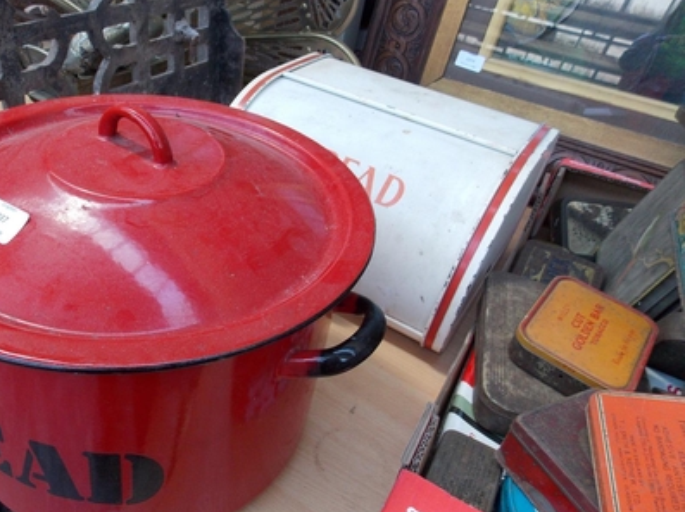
the yellow tin @ (584, 340) to the black side handle of pot @ (344, 349) straight line (mm) ... 239
the black side handle of pot @ (344, 349) camera depth (mm) ... 468
the yellow tin @ (584, 340) z distance from camera (mm) ... 594
the vintage metal tin @ (416, 181) distance from lens (mm) ... 662
depth of the red enamel bread bin @ (128, 302) (mm) ... 428
the vintage metal tin @ (416, 181) distance from the red enamel bread bin @ (128, 302) (mm) ... 328
camera-to-surface at (31, 230) distance (mm) ... 455
measured distance the surface at (31, 230) to the surface at (544, 421) (mm) ... 357
